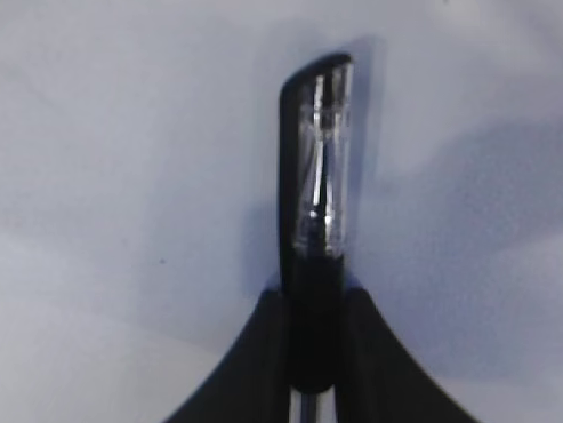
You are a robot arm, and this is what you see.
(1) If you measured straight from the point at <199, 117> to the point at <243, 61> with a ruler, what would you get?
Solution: Approximately 0.014 m
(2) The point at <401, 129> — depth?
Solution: Approximately 0.107 m
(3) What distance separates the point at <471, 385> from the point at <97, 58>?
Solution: Approximately 0.106 m
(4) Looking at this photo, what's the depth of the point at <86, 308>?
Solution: Approximately 0.129 m
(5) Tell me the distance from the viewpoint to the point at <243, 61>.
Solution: Approximately 0.104 m
